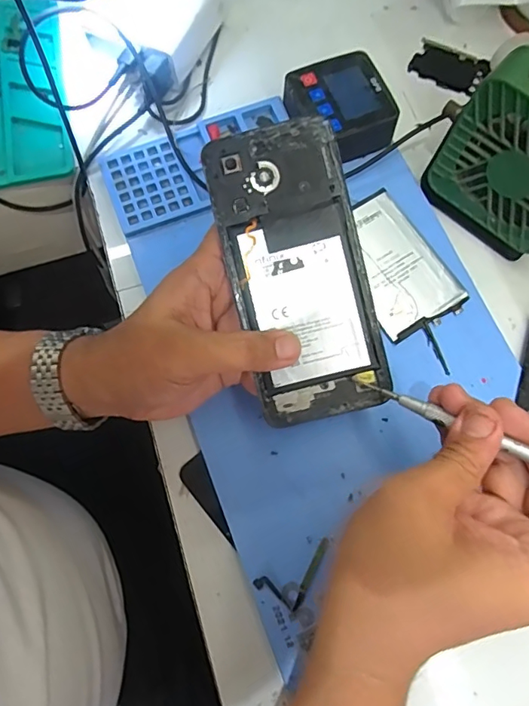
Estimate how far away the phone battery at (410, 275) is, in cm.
35.4
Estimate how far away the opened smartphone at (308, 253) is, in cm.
28.6
